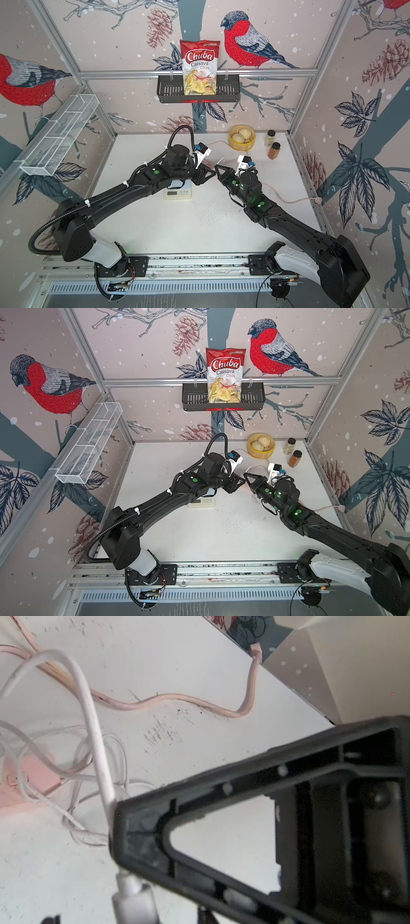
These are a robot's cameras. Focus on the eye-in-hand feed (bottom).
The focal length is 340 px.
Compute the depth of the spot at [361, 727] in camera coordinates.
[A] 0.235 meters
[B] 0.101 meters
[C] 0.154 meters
B
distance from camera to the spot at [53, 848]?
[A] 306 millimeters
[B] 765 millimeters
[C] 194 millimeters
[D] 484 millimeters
A
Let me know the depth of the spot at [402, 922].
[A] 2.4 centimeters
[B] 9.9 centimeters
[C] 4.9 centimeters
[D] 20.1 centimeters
B
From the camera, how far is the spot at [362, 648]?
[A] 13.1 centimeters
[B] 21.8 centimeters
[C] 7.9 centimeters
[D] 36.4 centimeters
A
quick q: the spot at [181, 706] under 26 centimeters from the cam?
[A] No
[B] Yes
A
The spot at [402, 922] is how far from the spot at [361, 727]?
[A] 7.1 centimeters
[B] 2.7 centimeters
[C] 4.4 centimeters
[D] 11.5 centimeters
C
